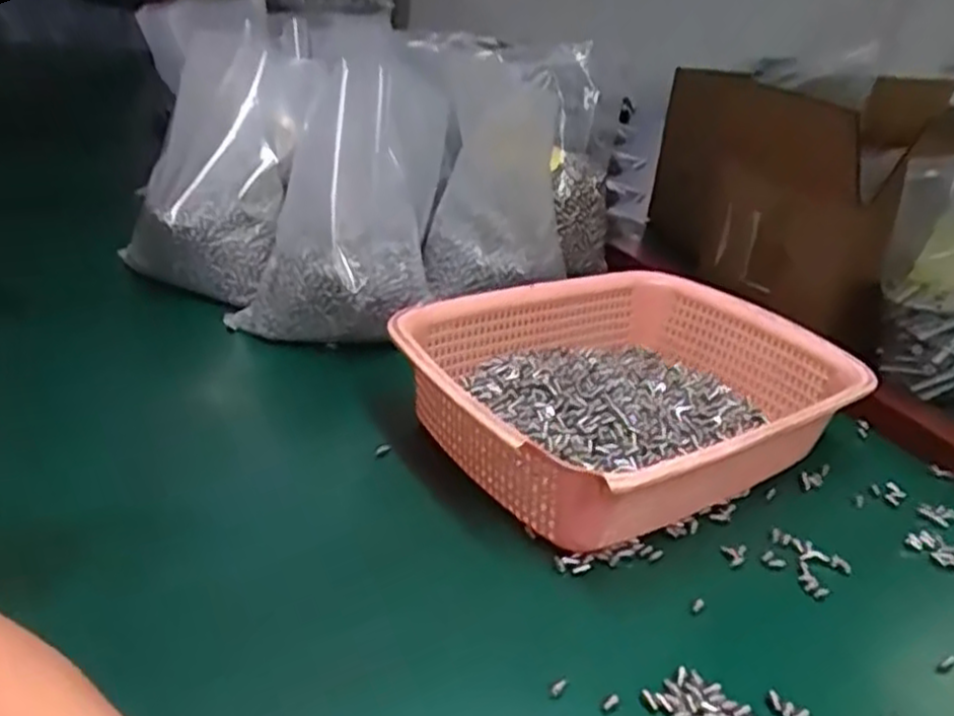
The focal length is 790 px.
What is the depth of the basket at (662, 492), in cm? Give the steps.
Edges: (434, 441), (856, 359)
Physical span ≈ 29.3 cm
Span in the image = sqrt((856 - 434)^2 + (441 - 359)^2) = 430 px
Depth = focal length * physical span / span in the image = 790 * 29.3 / 430 = 53.8 cm
